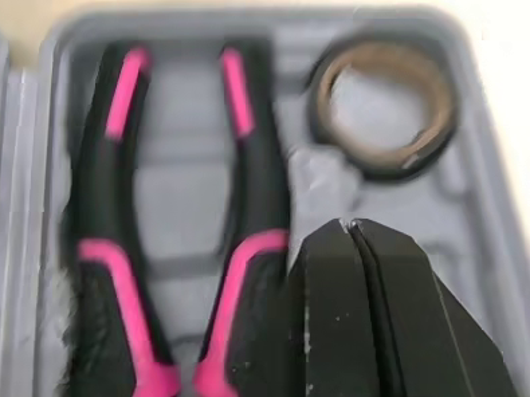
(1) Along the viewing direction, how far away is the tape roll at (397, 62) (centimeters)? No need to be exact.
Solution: About 16 cm from the camera.
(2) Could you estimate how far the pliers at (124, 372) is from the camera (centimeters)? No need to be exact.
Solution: Estimated at 12 cm.
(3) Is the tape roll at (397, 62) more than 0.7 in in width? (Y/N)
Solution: Y
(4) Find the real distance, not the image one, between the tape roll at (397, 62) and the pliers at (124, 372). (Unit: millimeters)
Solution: It's about 113 mm.
